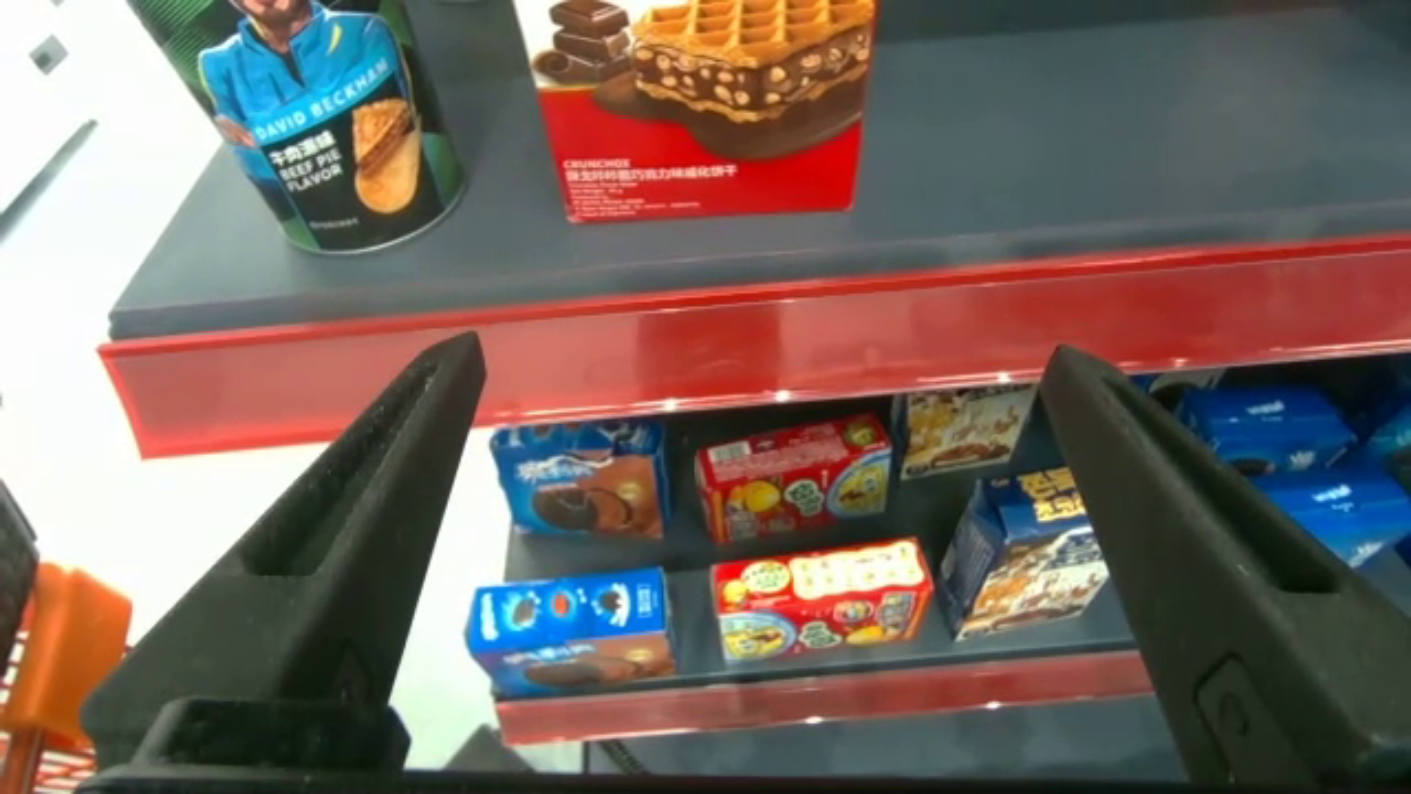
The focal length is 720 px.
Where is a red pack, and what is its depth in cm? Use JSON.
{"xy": [796, 477], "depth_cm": 56.2}
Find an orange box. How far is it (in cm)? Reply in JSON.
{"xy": [821, 598], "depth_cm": 47.5}
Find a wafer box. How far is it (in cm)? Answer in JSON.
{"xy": [697, 89], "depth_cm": 20.6}
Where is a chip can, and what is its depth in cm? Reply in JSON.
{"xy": [300, 69], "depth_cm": 20.0}
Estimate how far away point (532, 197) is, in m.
0.256
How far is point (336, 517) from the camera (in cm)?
8.8
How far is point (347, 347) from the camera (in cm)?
23.0
